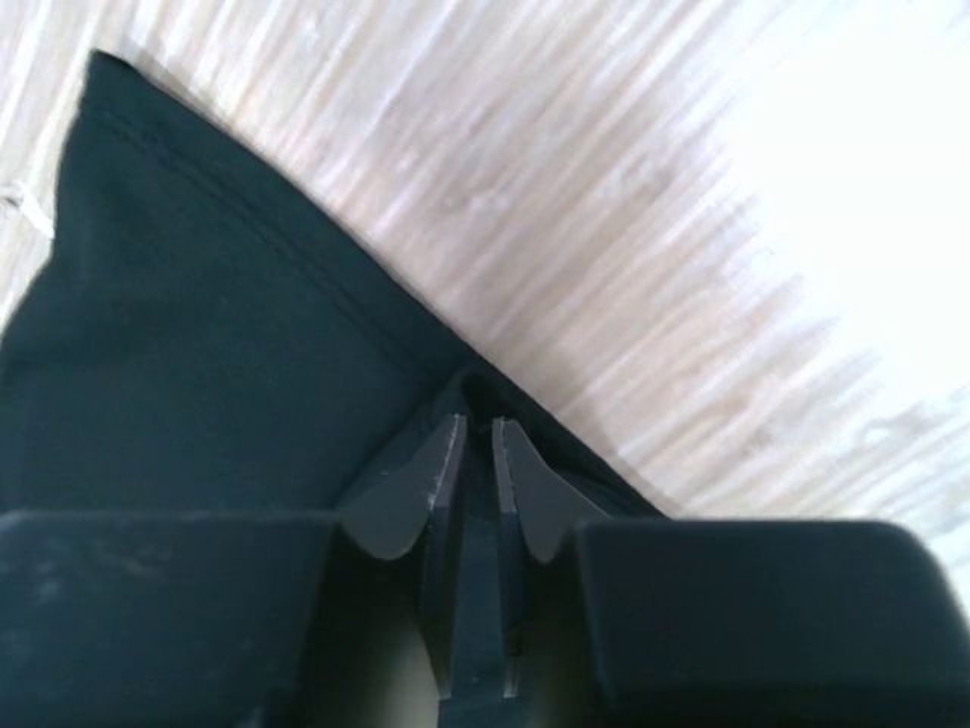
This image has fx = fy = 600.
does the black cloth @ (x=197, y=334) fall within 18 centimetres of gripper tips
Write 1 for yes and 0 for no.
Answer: 1
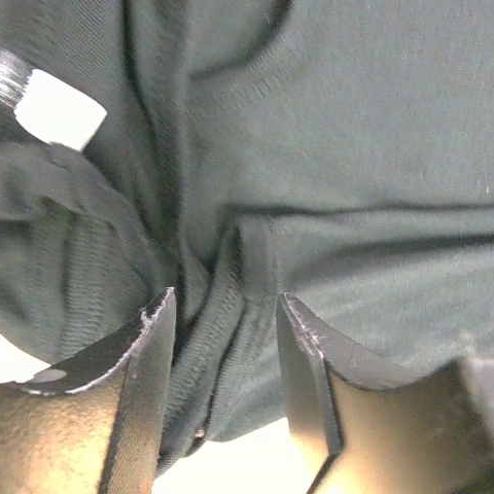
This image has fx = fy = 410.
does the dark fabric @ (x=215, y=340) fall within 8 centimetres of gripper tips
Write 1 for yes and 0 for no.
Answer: 1
